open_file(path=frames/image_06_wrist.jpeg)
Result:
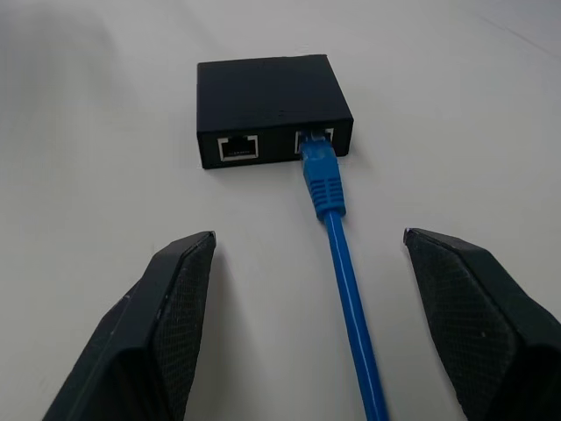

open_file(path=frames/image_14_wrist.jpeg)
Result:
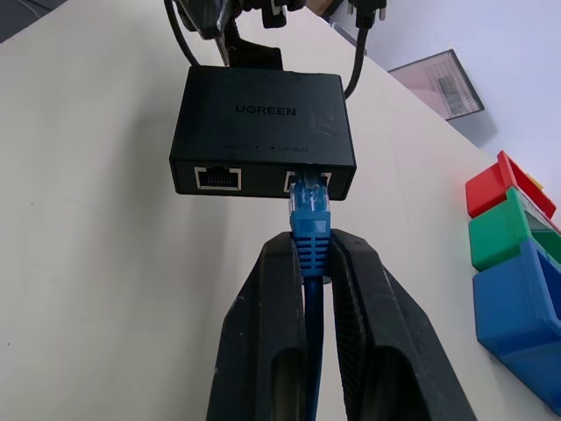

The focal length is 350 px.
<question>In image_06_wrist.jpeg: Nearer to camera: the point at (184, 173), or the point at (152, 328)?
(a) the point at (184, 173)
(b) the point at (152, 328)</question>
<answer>b</answer>
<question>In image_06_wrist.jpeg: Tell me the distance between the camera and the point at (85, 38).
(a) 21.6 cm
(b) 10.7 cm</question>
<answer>a</answer>
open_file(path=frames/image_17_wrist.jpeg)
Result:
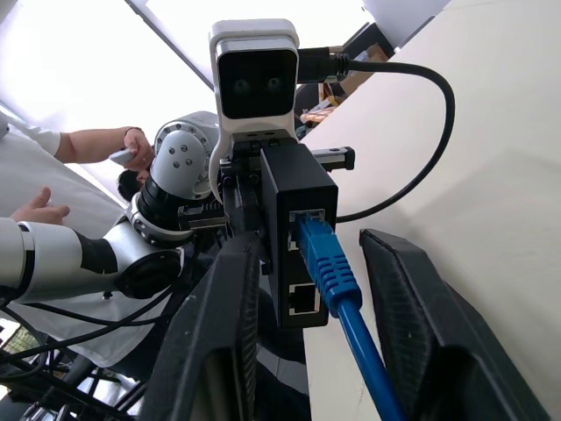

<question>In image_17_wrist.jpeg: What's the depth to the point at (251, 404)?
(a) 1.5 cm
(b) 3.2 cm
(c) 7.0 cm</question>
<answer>c</answer>
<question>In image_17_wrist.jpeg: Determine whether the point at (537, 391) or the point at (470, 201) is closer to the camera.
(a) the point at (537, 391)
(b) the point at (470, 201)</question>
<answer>a</answer>
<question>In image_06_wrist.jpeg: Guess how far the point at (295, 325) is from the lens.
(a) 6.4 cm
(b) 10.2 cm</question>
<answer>b</answer>
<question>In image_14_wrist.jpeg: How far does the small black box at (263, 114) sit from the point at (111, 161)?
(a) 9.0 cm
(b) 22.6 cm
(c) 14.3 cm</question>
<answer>c</answer>
